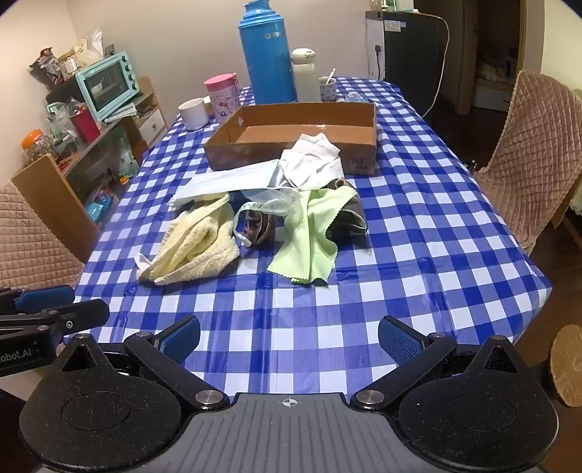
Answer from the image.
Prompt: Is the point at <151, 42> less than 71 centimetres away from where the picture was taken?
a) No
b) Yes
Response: a) No

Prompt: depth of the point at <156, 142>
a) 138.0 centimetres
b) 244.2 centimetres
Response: a) 138.0 centimetres

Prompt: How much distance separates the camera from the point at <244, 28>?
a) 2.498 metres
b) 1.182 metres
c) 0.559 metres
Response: c) 0.559 metres

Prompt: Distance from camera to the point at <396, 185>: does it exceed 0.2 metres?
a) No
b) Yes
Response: b) Yes

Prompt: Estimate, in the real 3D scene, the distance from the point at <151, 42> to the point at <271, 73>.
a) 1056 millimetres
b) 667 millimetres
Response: a) 1056 millimetres

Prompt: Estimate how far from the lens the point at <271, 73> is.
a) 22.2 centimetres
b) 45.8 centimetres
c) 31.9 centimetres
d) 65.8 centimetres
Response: d) 65.8 centimetres

